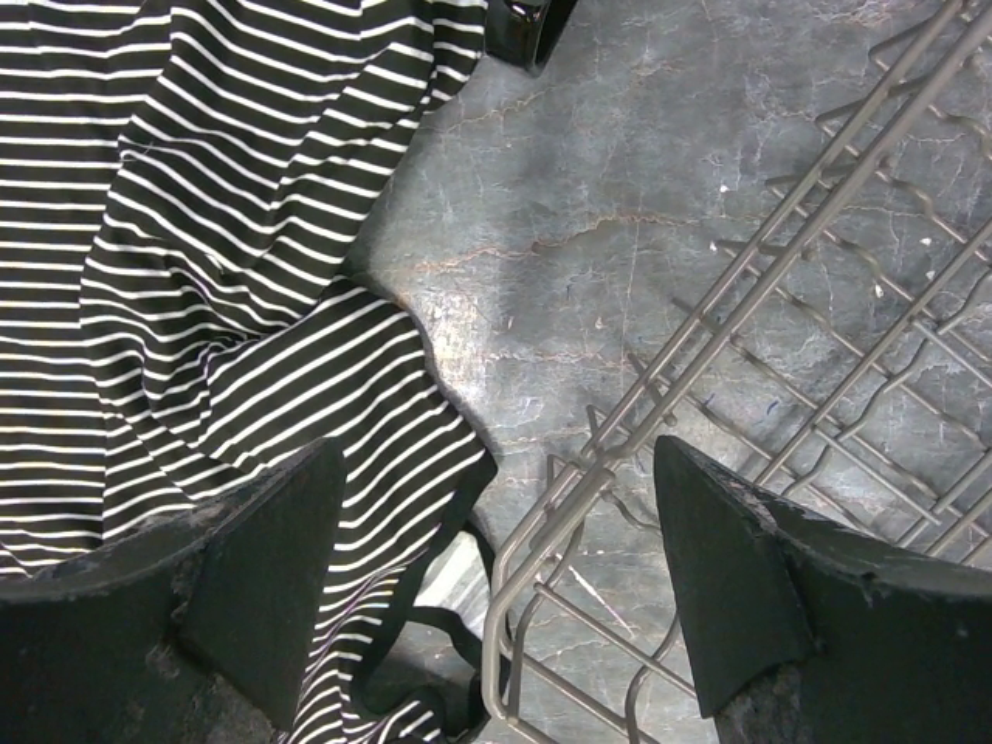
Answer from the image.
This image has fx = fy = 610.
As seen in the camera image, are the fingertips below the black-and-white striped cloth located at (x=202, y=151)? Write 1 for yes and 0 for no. 1
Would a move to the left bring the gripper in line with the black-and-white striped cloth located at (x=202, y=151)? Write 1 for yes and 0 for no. 1
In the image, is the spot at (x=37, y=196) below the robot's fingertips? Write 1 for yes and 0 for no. 0
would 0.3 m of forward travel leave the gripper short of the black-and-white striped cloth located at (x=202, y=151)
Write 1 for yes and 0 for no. 0
